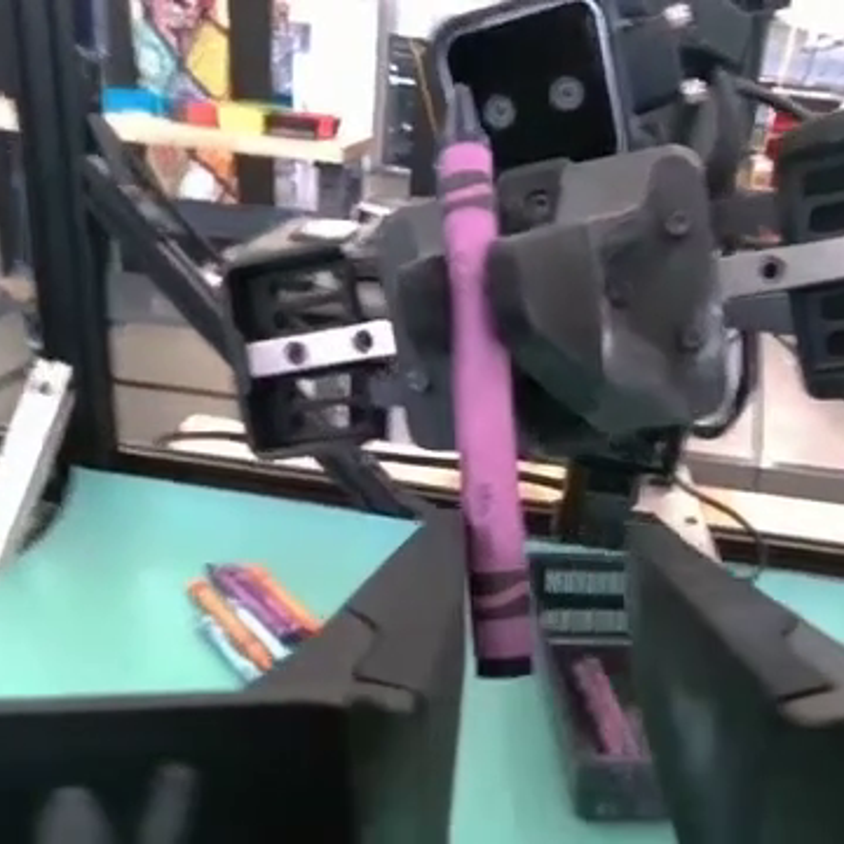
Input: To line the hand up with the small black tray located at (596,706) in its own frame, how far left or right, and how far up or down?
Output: right by 47 mm, down by 217 mm
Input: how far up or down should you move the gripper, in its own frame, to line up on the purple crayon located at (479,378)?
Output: up by 21 mm
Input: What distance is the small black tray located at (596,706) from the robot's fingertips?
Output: approx. 312 mm
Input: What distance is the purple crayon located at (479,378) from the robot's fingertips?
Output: approx. 29 mm
